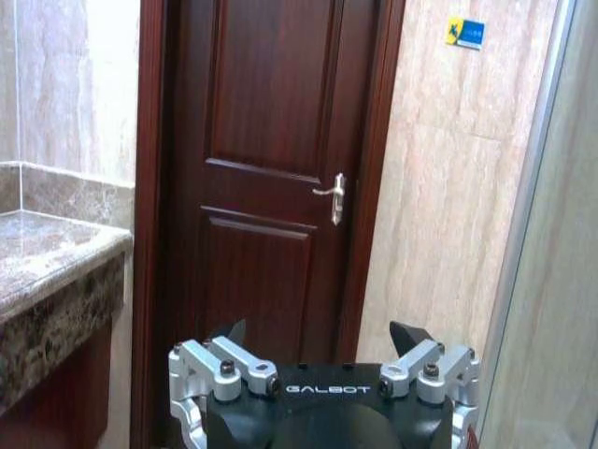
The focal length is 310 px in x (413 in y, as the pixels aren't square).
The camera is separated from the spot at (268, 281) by 1.168 m.
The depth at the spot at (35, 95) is 0.972 m.
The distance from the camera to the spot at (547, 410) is 1.105 m.
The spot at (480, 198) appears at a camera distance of 1.060 m.
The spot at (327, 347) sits 1.202 m from the camera.
